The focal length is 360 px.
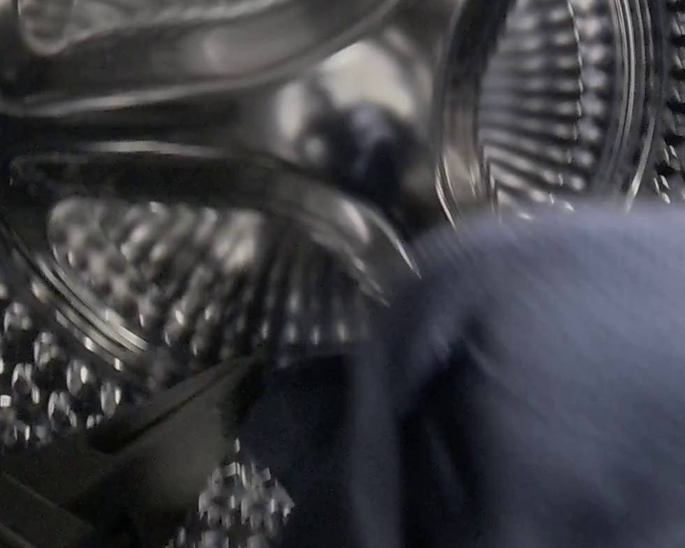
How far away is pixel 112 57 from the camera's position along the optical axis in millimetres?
159

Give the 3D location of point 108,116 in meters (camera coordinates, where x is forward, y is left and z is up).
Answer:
(0.179, 0.137, 0.079)

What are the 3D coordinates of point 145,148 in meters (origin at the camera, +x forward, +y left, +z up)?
(0.191, 0.115, 0.065)

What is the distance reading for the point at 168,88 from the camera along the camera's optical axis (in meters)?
0.167

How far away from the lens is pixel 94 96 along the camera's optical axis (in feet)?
0.560

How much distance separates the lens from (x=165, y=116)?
0.575 feet

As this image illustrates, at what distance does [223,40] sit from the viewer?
0.140 meters

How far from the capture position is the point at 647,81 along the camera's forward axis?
0.196 m

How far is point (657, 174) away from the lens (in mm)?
219

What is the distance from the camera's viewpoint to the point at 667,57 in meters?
0.171

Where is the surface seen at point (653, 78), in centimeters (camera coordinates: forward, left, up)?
(19.0, -24.5, 14.3)

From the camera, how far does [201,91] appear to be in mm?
160
